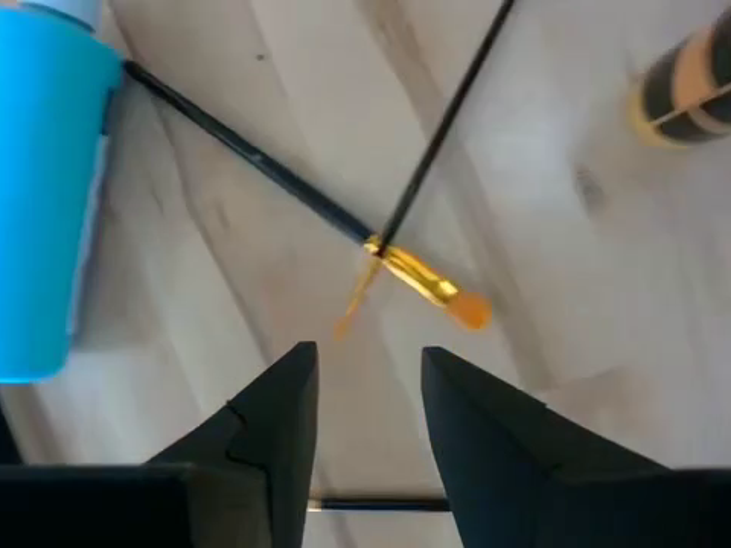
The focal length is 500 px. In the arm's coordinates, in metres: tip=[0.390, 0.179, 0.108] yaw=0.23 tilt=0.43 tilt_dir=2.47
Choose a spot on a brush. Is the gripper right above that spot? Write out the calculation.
Brush: at (421, 282)
Going straight down, the gripper lands at: (415, 323)
Offset right in the image ~ 0.003 m
Offset up in the image ~ 0.017 m
Image right, in the arm's axes = (cos(yaw), sin(yaw)) = (cos(0.23), sin(0.23)) = (0.974, 0.228)
Image up, in the arm's axes = (-sin(yaw), cos(yaw)) = (-0.228, 0.974)
Move = offset right * image right + offset up * image up = 0.003 * (0.974, 0.228) + 0.017 * (-0.228, 0.974) = (-0.001, 0.017) m
Target = tip + move = (0.390, 0.179) + (-0.001, 0.017) = (0.389, 0.196) m
Length of the move = sqrt((-0.001)**2 + 0.017**2) = 0.017 m
Lined up (within 0.02 m)? 0.017 < 0.02, so yes
